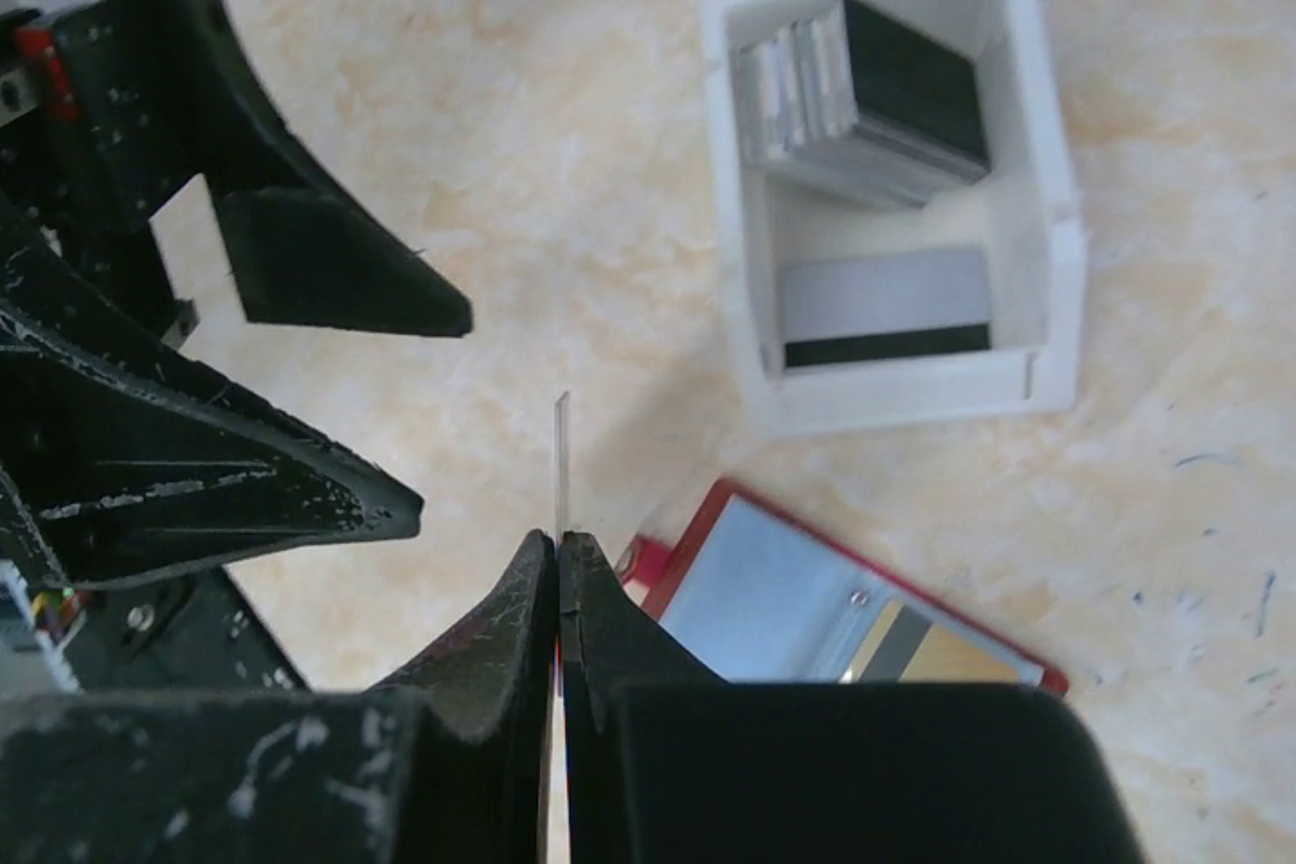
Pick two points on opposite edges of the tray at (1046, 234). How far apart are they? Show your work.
Physical span ≈ 12.1 cm
Edge pixels: (716, 220), (1075, 191)
Apparent span = √((1075 − 716)² + (220 − 191)²) = 360 px
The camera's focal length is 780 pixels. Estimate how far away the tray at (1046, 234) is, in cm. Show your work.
Depth = focal length × physical span / apparent span = 780 × 12.1 / 360 = 26.2 cm
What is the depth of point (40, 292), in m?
0.140
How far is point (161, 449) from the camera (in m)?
0.167
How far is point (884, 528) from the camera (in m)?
0.332
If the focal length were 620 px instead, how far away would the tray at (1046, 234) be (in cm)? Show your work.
Depth = focal length × physical span / apparent span = 620 × 12.1 / 360 = 20.8 cm
